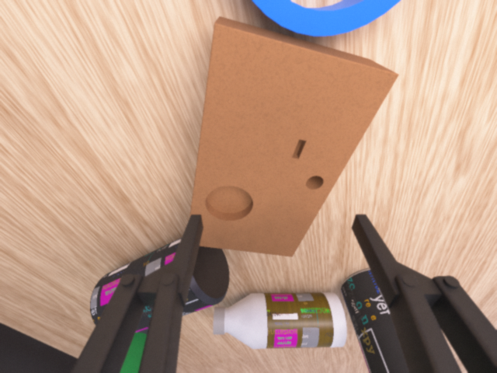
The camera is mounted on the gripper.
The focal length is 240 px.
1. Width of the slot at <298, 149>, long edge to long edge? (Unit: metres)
0.004
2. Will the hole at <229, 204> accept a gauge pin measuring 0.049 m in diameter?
nope
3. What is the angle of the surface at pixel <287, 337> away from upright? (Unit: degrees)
60
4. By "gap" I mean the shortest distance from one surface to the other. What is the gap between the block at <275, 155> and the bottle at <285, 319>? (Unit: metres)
0.108
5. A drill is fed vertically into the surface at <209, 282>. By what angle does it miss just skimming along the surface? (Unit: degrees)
0
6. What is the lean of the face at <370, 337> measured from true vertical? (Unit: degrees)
0
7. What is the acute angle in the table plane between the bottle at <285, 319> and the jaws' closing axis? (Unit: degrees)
3
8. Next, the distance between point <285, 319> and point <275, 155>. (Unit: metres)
0.215
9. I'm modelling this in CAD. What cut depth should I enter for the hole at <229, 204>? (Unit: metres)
0.008
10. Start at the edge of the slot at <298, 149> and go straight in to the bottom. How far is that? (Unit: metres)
0.006
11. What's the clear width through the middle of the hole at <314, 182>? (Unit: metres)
0.011
